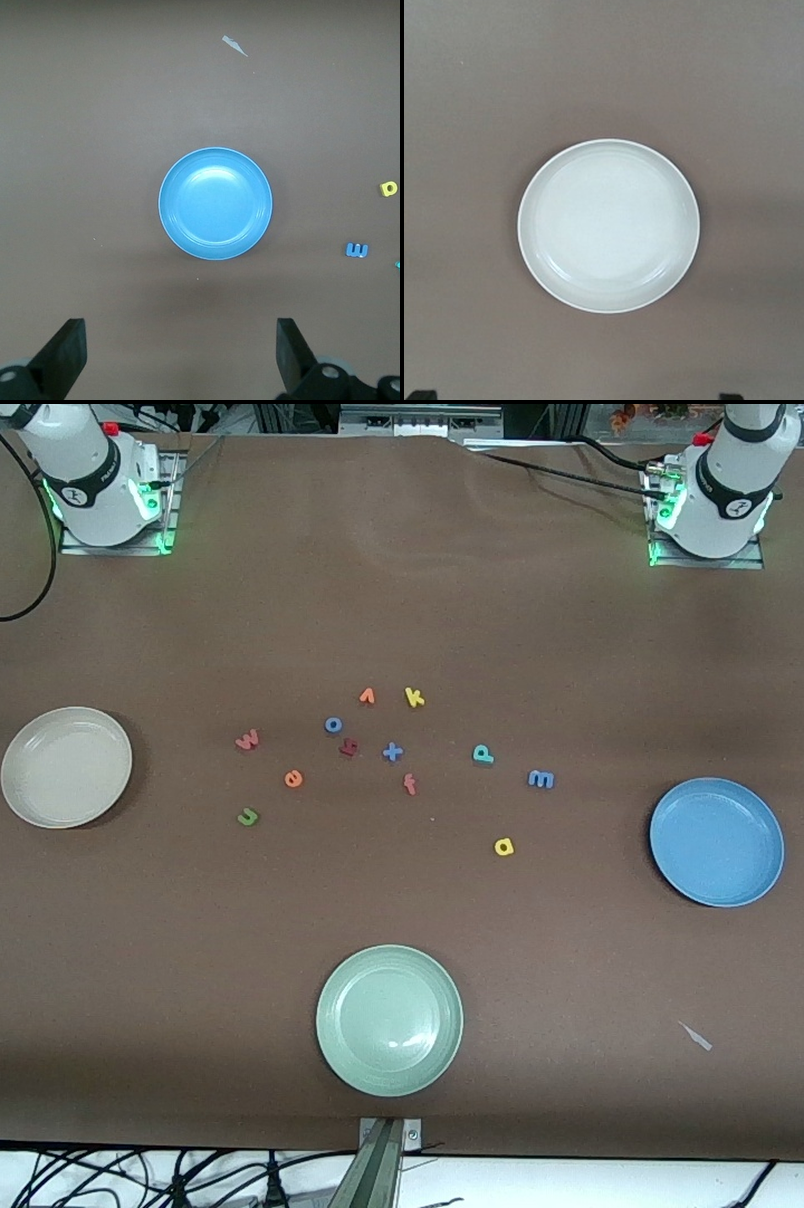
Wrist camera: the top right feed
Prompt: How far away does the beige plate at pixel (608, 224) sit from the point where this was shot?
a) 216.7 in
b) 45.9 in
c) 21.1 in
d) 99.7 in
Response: c

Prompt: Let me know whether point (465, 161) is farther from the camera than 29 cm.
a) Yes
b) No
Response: a

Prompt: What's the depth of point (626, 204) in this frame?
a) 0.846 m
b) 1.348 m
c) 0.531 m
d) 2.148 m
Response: c

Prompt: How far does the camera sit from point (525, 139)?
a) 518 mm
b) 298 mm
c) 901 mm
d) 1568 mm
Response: a

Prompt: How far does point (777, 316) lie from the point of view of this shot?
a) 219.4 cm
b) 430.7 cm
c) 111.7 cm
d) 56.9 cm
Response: d

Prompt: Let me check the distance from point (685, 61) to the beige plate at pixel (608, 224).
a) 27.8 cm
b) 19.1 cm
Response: b

